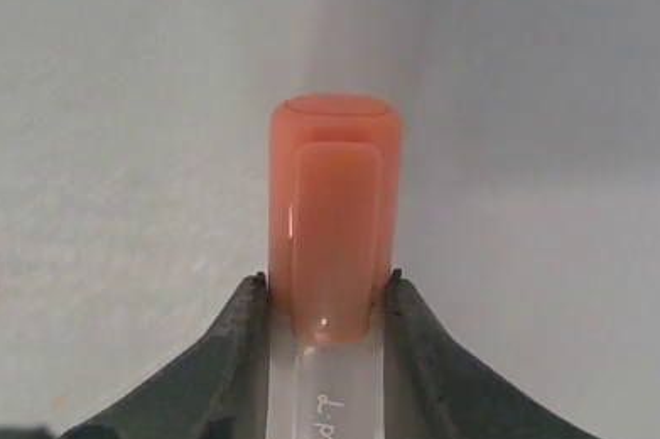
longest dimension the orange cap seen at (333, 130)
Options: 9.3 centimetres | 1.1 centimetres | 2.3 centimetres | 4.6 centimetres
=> 4.6 centimetres
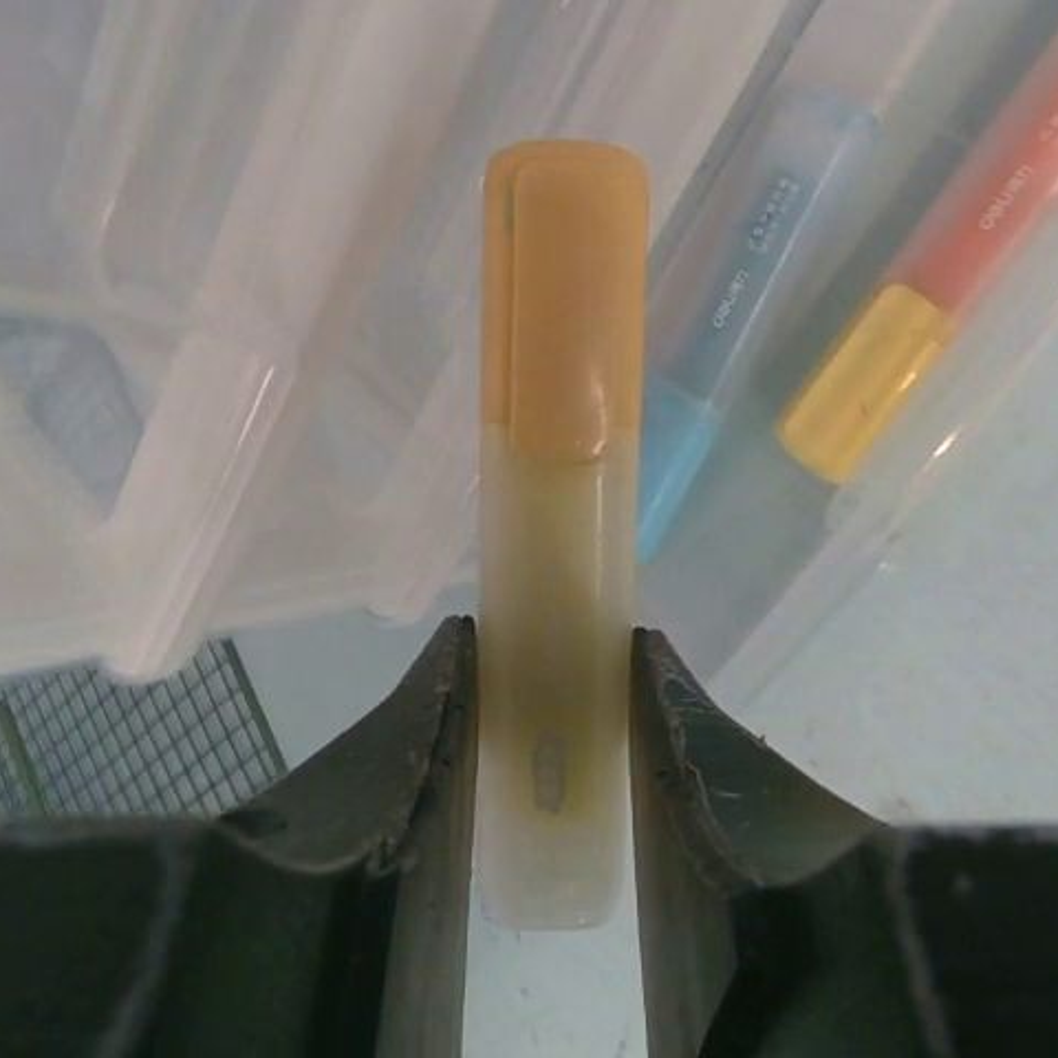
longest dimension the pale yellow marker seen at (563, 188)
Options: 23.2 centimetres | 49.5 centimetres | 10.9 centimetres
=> 10.9 centimetres
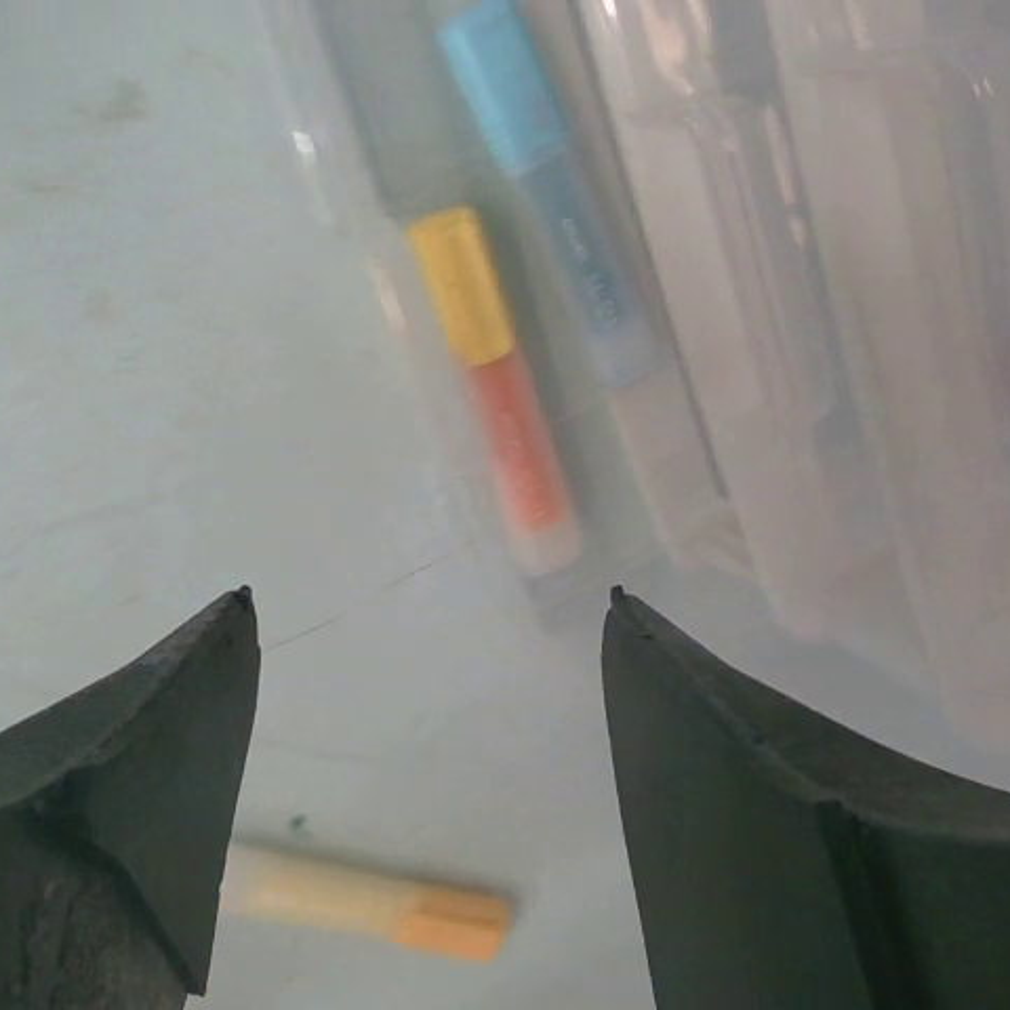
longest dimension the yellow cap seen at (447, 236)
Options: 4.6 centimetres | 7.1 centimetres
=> 4.6 centimetres
